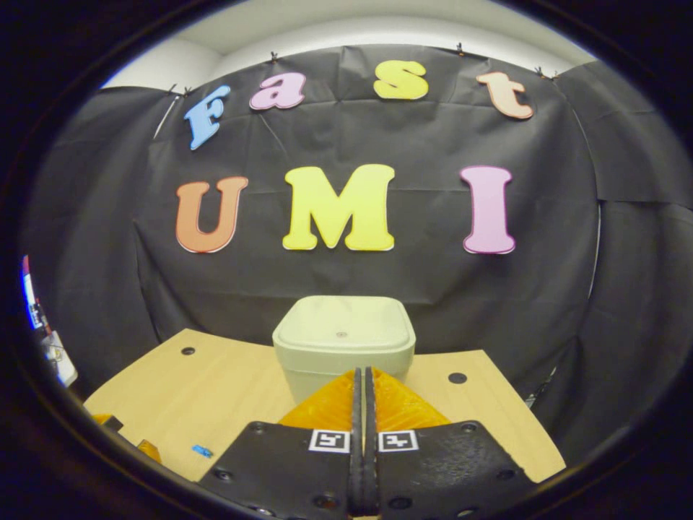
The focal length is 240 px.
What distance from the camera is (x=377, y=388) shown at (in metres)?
0.116

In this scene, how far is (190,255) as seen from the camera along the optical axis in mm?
715

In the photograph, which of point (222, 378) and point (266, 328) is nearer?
point (222, 378)

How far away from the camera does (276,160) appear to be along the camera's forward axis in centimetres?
69.2

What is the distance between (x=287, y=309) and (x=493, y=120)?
1018 millimetres

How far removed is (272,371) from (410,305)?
0.477m

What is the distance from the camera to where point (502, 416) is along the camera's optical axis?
32.1 centimetres

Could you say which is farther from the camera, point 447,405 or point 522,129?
point 522,129

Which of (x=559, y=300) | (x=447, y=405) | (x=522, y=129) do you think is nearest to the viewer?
(x=447, y=405)

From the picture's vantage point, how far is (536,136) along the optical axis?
463 millimetres

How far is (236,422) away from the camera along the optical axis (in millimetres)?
352

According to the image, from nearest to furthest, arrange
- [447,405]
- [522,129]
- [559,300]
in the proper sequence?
[447,405] → [522,129] → [559,300]

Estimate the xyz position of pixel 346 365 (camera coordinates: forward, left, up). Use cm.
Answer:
(26.9, 0.2, -15.4)

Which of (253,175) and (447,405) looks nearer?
(447,405)

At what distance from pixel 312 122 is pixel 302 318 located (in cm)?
71.2

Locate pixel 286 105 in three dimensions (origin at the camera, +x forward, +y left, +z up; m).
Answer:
(0.645, 0.239, 0.648)

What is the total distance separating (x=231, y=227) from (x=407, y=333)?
678 mm

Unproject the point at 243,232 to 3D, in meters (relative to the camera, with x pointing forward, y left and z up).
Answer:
(0.716, 0.346, 0.104)

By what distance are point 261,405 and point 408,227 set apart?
26.88 inches

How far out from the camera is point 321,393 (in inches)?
4.38

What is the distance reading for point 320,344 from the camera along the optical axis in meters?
0.280

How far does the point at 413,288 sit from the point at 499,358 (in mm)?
463

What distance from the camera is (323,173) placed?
0.679m
